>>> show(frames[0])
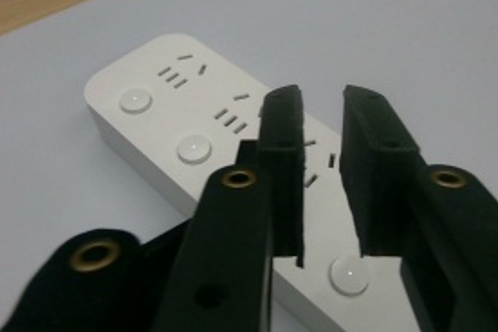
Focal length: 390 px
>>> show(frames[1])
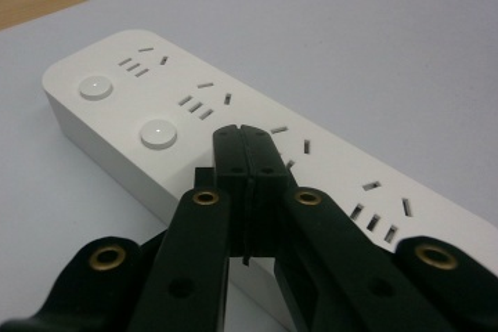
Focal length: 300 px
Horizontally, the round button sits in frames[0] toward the right.
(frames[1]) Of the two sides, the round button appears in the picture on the left.
